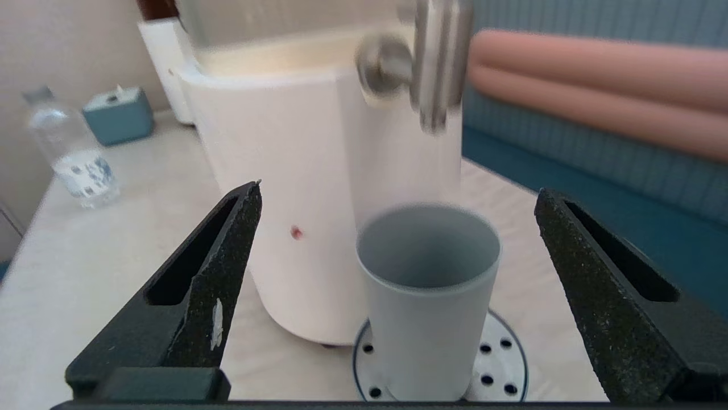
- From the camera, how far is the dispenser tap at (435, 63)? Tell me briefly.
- 17.2 cm or so.
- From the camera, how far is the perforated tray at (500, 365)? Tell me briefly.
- 25.1 cm or so.
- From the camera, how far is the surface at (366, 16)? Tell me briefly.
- 20.7 cm or so.
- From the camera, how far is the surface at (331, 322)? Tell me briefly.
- 30.2 cm or so.
